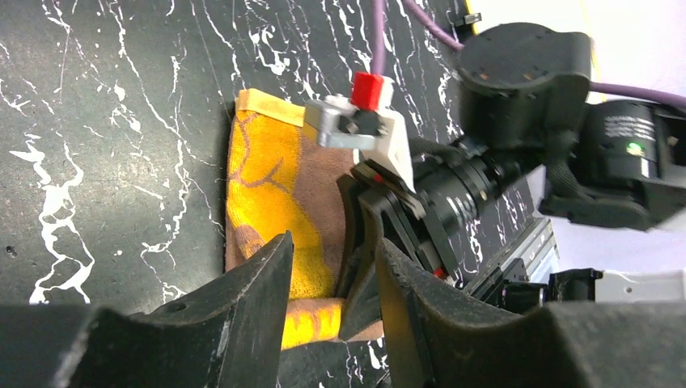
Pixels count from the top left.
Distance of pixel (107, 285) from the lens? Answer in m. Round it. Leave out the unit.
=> 0.20
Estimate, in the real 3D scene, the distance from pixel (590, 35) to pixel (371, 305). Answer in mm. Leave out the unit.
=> 648
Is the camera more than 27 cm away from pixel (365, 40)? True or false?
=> True.
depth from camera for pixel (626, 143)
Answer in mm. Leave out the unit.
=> 219
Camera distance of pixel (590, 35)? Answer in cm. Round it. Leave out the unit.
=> 60
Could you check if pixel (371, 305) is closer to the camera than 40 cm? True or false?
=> True.
